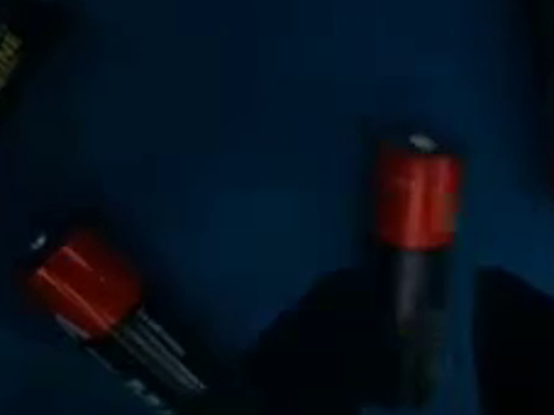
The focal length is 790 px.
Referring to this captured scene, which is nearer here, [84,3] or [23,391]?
[84,3]

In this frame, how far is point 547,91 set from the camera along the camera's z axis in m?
0.13

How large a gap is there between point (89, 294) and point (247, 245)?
2.8cm

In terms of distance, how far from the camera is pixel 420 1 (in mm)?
125

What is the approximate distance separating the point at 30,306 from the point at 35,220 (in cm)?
1.5

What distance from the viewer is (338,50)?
12.6cm

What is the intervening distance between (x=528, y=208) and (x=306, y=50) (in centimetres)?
5.3

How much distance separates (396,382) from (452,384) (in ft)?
0.08

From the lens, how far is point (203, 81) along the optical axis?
0.12 metres

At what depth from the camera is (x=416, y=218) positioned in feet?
0.43

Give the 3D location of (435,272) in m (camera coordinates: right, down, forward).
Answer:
(0.027, 0.011, 0.135)

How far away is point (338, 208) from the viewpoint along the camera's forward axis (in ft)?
0.45

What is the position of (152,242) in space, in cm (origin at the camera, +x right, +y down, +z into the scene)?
(-2.0, 0.6, 13.4)

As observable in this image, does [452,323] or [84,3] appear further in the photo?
[452,323]

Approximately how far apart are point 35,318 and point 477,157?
0.264 ft

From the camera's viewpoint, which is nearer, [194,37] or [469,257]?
[194,37]

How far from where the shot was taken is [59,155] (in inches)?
4.95

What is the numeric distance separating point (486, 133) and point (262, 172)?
0.04 metres

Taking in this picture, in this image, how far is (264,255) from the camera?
0.14m

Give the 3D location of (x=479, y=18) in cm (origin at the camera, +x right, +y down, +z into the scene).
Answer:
(3.4, -3.1, 12.8)

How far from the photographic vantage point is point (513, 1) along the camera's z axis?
0.13 m
